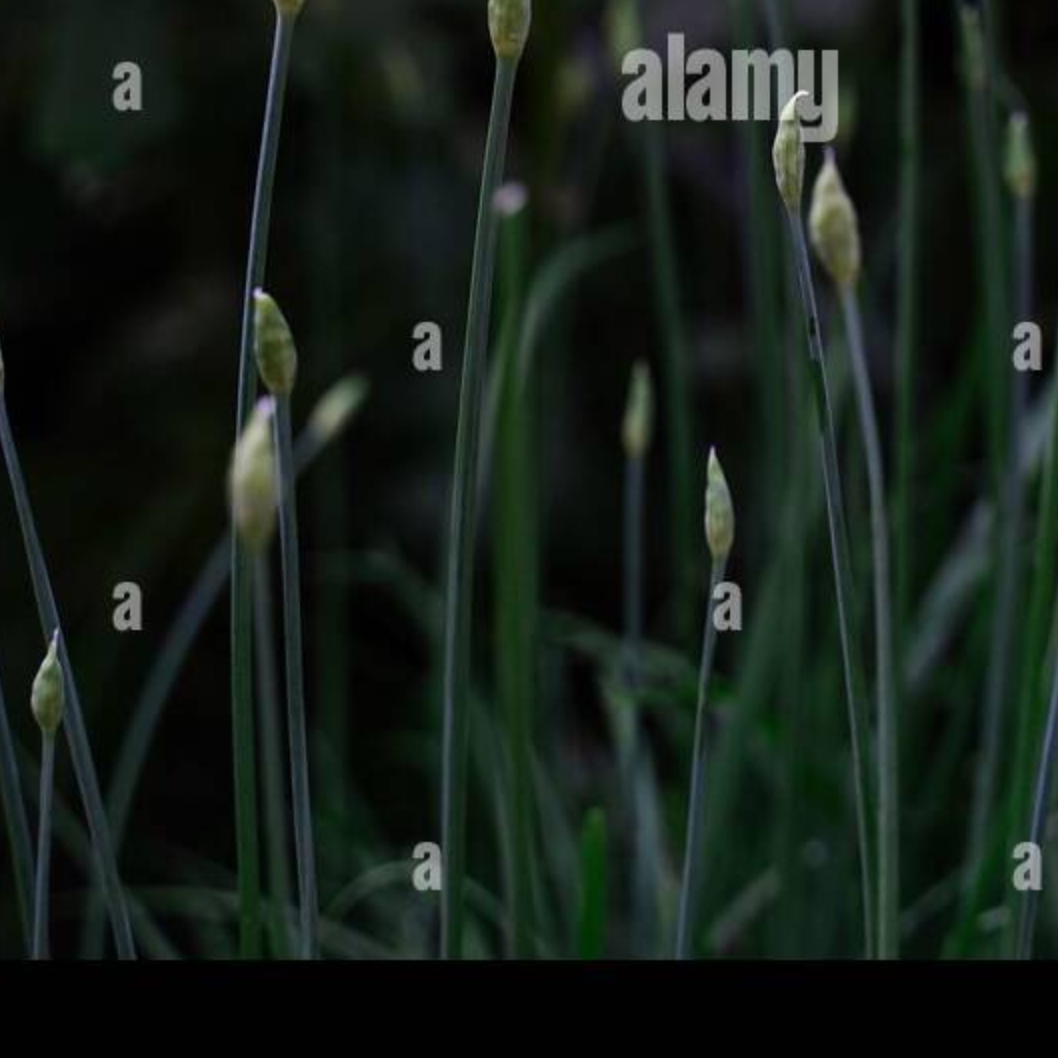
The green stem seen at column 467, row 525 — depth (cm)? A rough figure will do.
54
